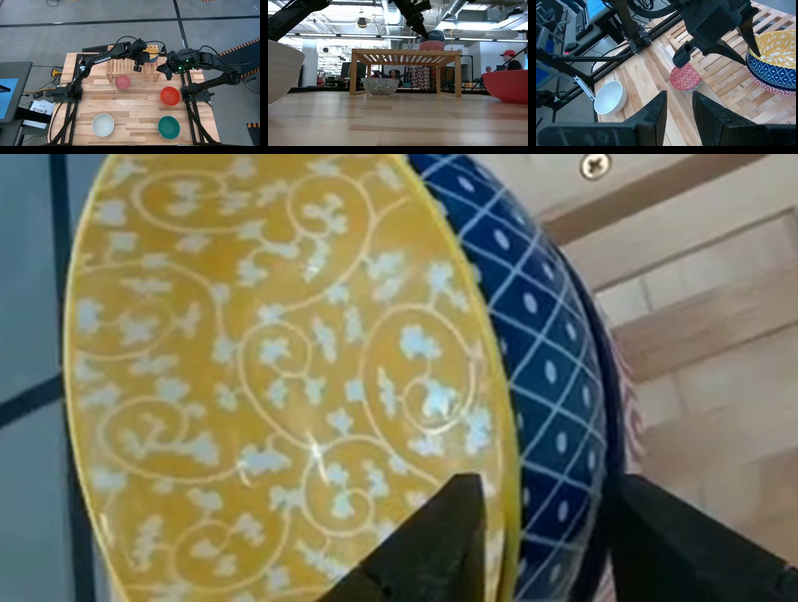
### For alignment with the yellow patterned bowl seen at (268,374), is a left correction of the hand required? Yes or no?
yes

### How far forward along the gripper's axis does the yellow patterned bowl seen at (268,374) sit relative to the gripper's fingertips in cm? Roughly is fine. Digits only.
8

